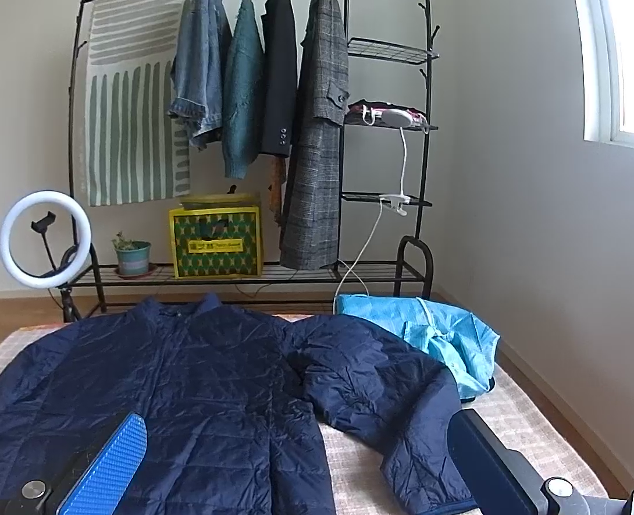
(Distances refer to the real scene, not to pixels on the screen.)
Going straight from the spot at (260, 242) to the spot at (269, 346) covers 675 millimetres.
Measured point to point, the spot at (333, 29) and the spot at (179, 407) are 1101 millimetres apart.
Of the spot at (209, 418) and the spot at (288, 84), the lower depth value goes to the spot at (209, 418).
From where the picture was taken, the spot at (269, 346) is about 642 millimetres away.
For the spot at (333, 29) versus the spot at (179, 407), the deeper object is the spot at (333, 29).
